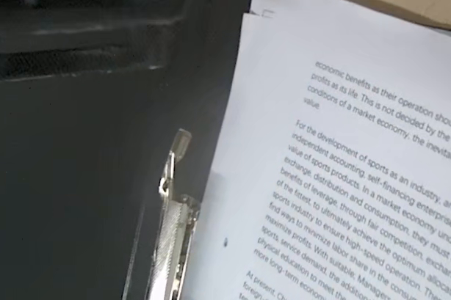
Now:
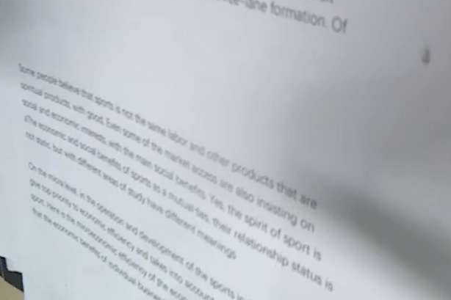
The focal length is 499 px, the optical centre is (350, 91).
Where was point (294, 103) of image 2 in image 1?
out of view
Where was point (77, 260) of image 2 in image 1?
out of view
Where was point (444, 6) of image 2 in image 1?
out of view
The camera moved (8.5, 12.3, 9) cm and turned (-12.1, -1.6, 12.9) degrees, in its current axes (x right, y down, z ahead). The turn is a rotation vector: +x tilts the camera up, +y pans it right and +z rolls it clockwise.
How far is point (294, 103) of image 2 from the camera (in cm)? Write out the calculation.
Match in image 1: out of view, so can't triangulate
Depth ≈ 12.6 cm
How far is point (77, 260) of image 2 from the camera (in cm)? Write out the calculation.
Match in image 1: out of view, so can't triangulate
Depth ≈ 20.0 cm
